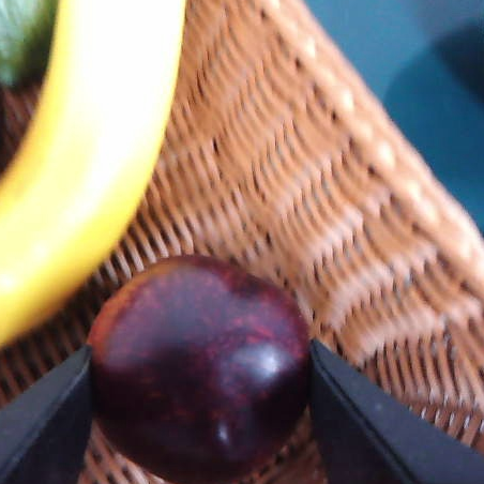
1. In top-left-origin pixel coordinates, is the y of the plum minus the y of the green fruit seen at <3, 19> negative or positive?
positive
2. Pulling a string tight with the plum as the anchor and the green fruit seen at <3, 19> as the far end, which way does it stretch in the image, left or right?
left
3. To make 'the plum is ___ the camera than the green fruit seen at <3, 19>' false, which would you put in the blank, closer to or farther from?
farther from
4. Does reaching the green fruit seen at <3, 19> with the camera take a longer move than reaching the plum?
yes
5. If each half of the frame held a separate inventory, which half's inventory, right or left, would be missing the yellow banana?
right
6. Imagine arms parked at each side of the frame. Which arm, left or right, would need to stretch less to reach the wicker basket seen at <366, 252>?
right
